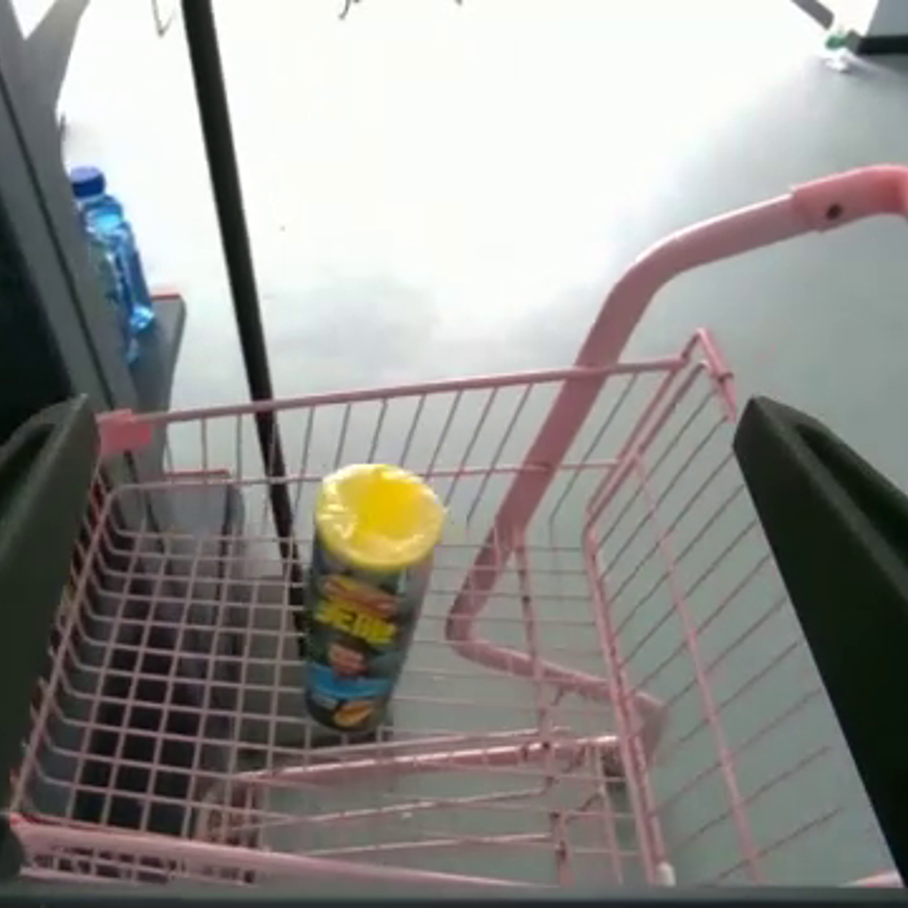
To fit around the yellow lid, the fingers should spread 6.7 centimetres.
The z-distance from the camera to the yellow lid is 43.7 centimetres.
